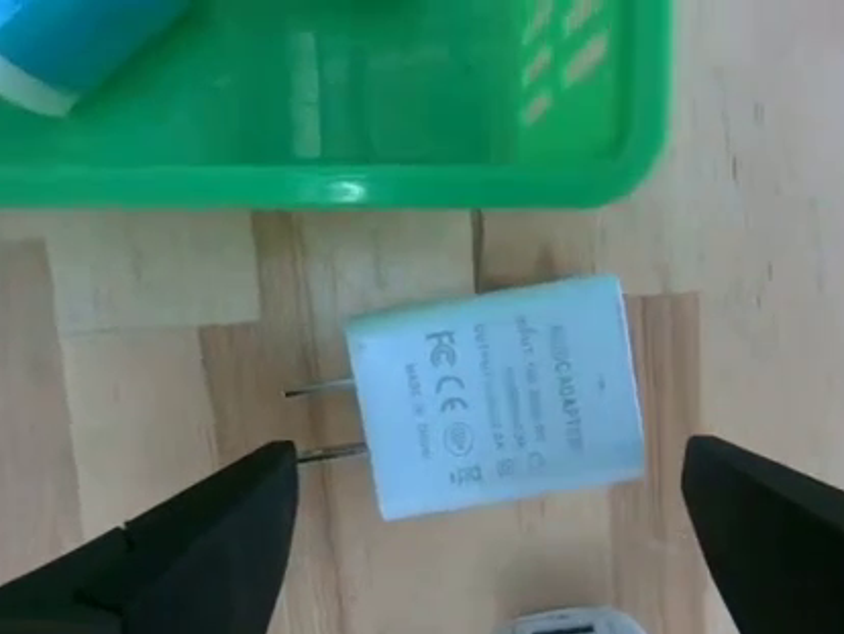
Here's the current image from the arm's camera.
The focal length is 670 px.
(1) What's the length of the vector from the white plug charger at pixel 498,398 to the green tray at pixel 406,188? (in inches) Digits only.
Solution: 1.8
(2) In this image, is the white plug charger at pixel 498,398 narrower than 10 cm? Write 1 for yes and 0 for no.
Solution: 1
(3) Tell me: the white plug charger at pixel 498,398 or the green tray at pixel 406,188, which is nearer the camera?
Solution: green tray
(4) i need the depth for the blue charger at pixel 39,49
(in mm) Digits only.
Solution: 106
